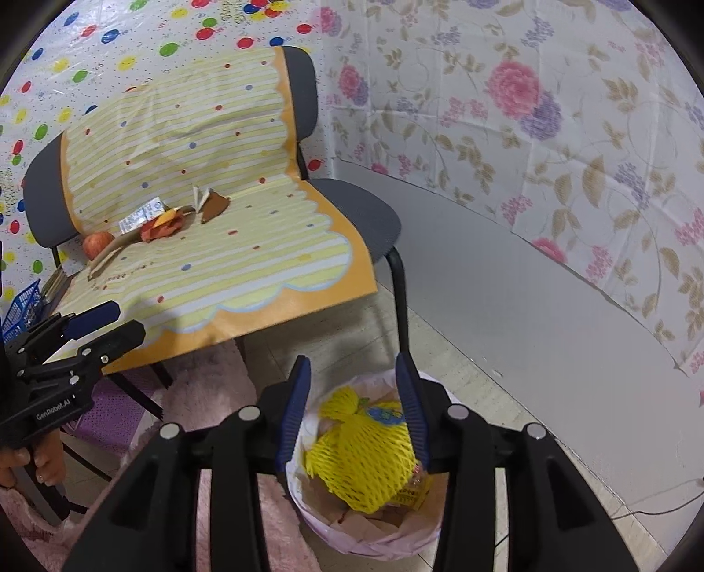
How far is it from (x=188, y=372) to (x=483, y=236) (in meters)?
0.589

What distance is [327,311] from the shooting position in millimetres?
889

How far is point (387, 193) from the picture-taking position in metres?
0.721

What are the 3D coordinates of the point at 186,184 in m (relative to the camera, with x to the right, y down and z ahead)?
(-0.357, -0.245, 0.473)

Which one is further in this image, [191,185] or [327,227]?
[191,185]

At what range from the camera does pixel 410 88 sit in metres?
0.466

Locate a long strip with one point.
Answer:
(109, 249)

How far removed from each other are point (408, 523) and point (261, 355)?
2.028 feet

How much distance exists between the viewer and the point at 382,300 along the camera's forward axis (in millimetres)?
913

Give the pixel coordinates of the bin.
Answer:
(414,539)

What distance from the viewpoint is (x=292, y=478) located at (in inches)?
11.18

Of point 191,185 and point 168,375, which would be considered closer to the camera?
point 168,375

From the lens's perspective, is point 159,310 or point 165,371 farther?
point 165,371

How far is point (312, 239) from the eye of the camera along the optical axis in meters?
0.328

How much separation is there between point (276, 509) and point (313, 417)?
150mm

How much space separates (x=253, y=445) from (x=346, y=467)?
0.272 m

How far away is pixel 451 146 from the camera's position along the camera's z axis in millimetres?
471

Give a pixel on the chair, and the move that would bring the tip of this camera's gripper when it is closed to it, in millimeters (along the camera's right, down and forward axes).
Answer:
(365, 211), offset (20, -157, 242)

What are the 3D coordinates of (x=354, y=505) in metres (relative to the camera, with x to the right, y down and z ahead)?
(0.004, 0.242, 0.247)

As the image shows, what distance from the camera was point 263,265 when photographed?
299 mm
